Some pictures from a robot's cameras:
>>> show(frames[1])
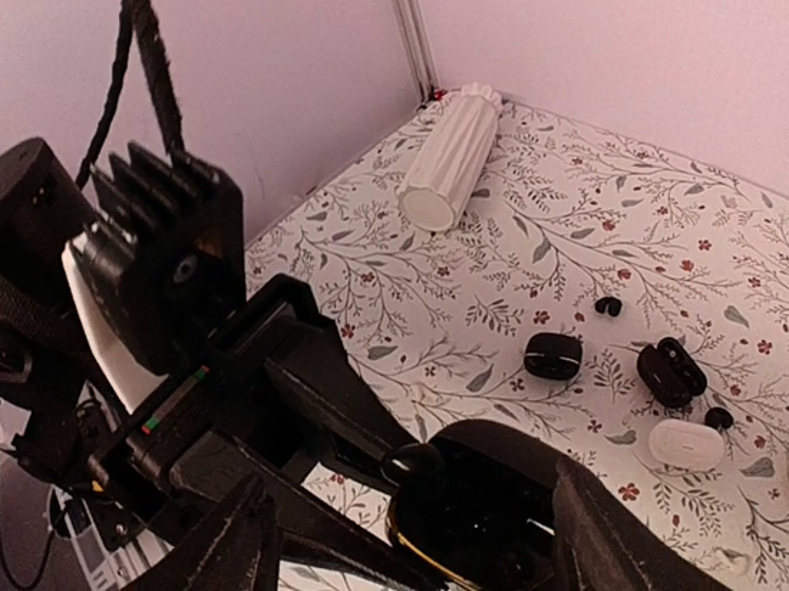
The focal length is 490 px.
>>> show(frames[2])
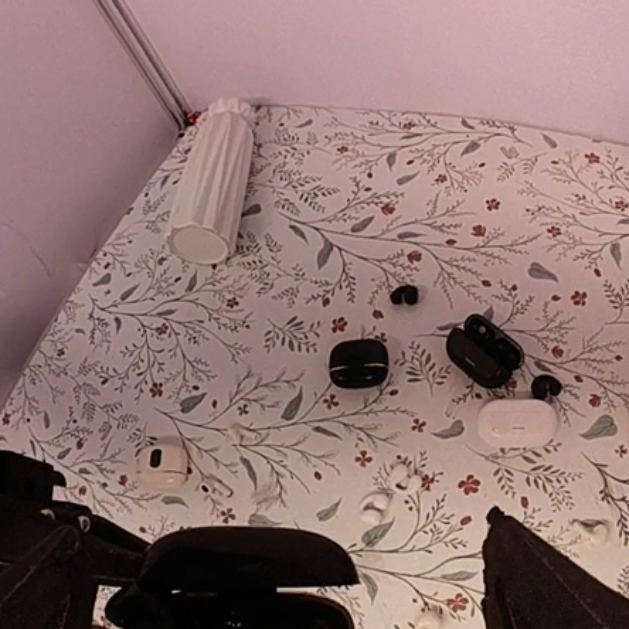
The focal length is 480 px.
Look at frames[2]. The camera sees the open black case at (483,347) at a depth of 38.5 centimeters.
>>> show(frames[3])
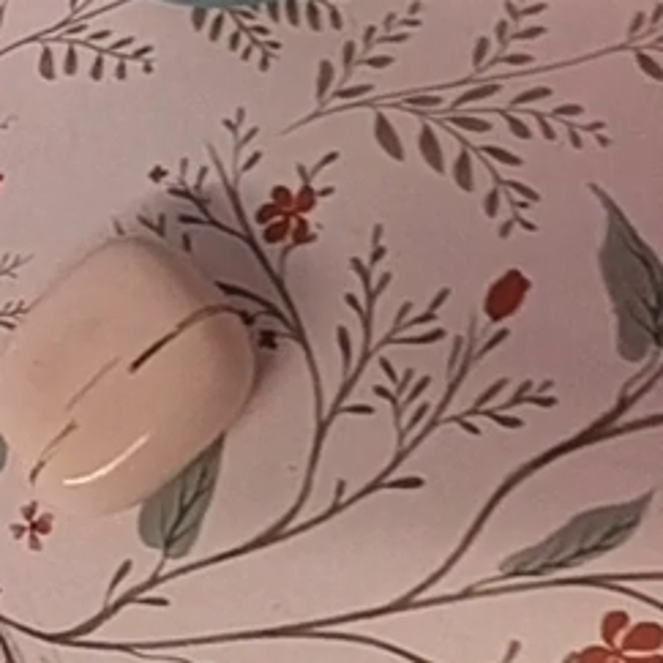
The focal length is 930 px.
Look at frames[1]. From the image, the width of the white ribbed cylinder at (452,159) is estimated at 7.8 centimeters.
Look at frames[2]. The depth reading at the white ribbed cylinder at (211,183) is 53.9 centimeters.
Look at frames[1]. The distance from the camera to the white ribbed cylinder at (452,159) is 57.6 centimeters.
